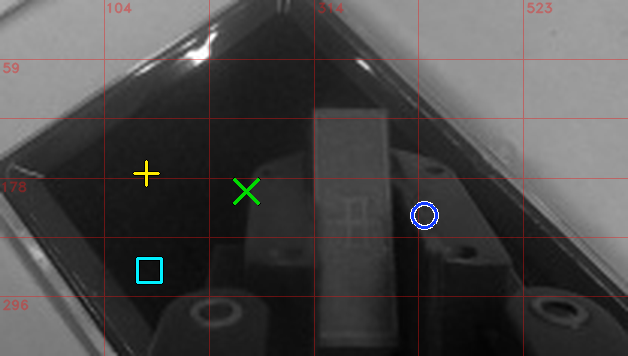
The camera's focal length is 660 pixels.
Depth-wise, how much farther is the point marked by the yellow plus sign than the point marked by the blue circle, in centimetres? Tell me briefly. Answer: 5.1 centimeters behind.
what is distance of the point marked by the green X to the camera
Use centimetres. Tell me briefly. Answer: It's about 13.6 centimeters away.
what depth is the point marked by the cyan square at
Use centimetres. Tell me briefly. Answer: It's roughly 12.8 centimeters from the lens.
